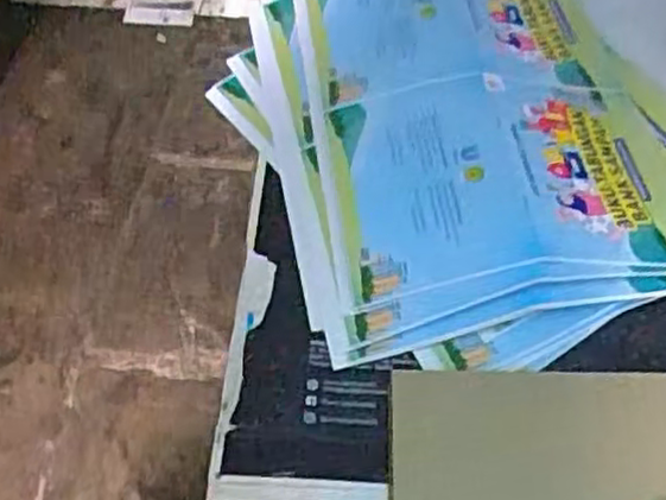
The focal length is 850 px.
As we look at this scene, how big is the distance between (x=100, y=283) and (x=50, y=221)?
0.172m

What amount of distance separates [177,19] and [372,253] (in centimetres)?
173.2

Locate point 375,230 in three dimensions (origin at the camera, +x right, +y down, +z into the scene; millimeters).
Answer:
(26, -11, 511)

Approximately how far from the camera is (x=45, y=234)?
1548mm

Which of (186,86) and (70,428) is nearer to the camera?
(70,428)

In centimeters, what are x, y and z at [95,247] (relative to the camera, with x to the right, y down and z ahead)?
(-41.9, -0.4, 152.3)

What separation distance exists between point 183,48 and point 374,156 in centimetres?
154.6

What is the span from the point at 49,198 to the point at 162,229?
9.42 inches

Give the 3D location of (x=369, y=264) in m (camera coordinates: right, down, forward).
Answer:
(0.021, 0.008, 0.494)

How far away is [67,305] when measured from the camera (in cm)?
148.9

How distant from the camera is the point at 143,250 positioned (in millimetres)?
1493

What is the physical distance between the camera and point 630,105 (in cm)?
59.6

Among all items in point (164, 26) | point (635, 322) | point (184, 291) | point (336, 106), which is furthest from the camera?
point (164, 26)

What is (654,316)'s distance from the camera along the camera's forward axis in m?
0.485

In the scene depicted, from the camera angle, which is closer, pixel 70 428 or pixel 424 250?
pixel 424 250

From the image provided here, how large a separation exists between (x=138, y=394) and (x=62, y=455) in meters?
0.142

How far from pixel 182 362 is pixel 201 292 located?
12.8 centimetres

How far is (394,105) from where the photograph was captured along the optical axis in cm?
55.9

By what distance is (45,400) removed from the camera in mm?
1367

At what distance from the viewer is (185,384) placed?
1354 millimetres

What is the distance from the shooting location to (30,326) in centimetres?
146.6

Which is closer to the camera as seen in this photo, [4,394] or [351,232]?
[351,232]

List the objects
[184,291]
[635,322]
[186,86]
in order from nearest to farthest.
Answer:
1. [635,322]
2. [184,291]
3. [186,86]
